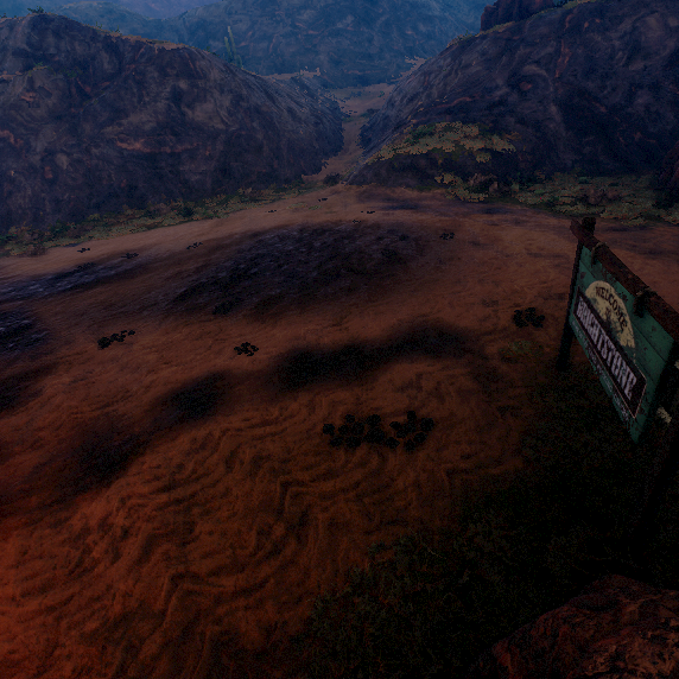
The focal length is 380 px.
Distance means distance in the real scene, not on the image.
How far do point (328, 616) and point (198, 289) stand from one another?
954 cm

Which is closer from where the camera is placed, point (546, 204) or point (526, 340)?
point (526, 340)

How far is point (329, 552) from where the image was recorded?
402 cm

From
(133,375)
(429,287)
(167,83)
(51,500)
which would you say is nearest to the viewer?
(51,500)

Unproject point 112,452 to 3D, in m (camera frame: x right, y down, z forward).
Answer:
(-3.30, 1.64, 5.61)

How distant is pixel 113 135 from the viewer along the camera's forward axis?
23.7 m

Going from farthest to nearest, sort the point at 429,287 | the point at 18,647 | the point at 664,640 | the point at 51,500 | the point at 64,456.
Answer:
the point at 429,287, the point at 64,456, the point at 51,500, the point at 18,647, the point at 664,640

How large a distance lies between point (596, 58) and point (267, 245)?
20.8 meters

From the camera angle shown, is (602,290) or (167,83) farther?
(167,83)

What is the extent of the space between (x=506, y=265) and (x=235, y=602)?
9.43 m

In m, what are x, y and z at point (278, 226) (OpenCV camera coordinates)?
(-2.71, -5.08, 16.77)

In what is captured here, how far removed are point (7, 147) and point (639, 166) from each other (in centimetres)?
3543

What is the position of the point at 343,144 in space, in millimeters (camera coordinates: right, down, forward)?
(399, -17310, 32952)

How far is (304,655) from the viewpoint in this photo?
3.29m

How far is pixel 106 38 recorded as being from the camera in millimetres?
26847

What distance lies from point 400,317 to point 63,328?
28.3 feet

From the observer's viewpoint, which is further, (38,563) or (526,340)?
(526,340)

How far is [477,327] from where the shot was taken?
7.43 metres

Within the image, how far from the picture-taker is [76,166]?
75.3 ft

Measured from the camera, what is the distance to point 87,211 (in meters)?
22.4

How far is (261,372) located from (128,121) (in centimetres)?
2565

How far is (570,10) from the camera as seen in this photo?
21.4 meters

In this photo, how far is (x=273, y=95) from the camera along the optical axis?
31.4 metres
